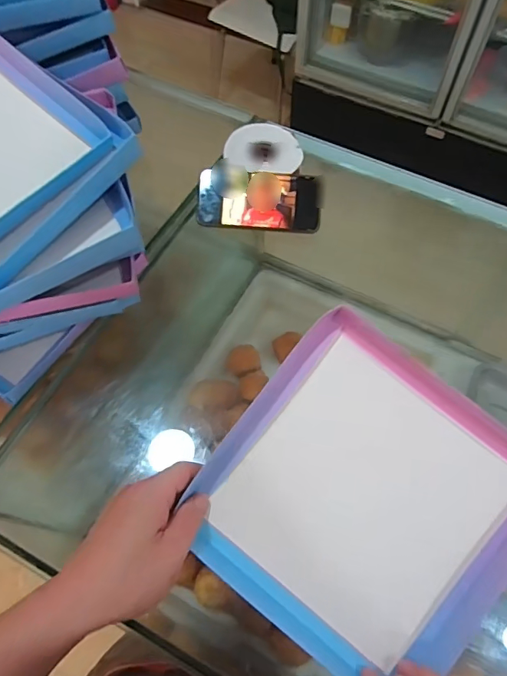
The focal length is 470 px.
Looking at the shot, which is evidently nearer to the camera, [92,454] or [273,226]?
[273,226]

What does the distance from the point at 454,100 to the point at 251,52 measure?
3.936ft

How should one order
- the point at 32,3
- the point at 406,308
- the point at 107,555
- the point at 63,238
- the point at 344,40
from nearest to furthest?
1. the point at 107,555
2. the point at 63,238
3. the point at 32,3
4. the point at 406,308
5. the point at 344,40

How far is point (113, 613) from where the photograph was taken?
30.7 centimetres

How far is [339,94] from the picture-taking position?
1773 mm

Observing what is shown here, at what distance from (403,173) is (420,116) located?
1.231 metres

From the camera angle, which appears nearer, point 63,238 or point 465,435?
point 465,435

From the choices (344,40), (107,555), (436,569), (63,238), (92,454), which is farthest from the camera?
(344,40)

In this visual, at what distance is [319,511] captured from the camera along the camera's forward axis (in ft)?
1.316

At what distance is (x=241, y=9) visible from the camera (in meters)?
1.909

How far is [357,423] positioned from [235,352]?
48.8 centimetres

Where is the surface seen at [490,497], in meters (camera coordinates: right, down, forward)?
(0.191, 0.129, 0.368)

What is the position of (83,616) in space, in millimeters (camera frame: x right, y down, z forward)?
(-109, 180, 303)

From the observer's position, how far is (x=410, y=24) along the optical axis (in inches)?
61.53

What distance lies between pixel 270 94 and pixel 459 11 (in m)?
1.048

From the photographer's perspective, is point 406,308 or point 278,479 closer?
point 278,479

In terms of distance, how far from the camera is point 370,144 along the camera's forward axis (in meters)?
1.829

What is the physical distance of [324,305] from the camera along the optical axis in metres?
0.926

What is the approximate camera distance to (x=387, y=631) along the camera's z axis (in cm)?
37.3

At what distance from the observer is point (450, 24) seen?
4.763ft

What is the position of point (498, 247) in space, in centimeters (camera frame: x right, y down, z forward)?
(72.6, -26.7, 136.1)

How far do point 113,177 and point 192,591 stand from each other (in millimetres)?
537

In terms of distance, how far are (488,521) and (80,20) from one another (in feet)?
2.145
